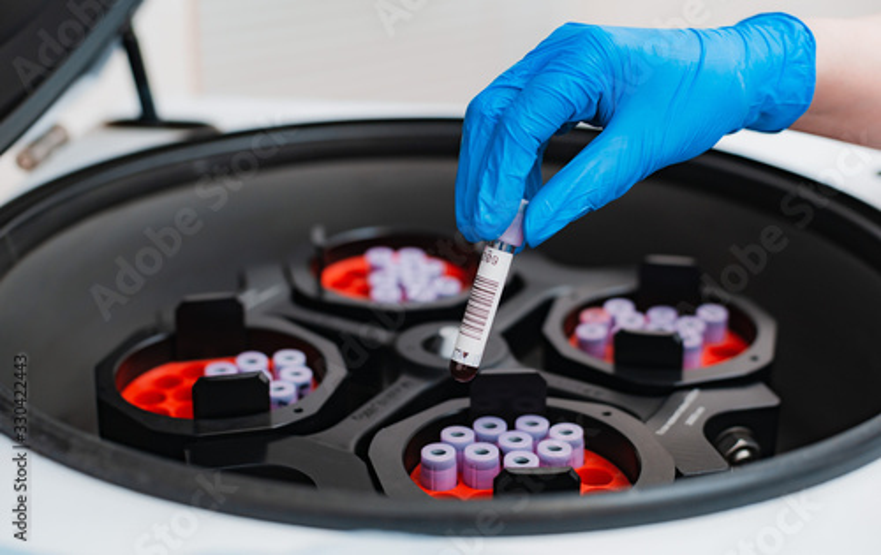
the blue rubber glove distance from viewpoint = 65.6 centimeters
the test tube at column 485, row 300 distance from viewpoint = 63.6 centimeters
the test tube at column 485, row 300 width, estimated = 1.2 centimeters
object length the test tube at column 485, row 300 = 7.8 centimeters
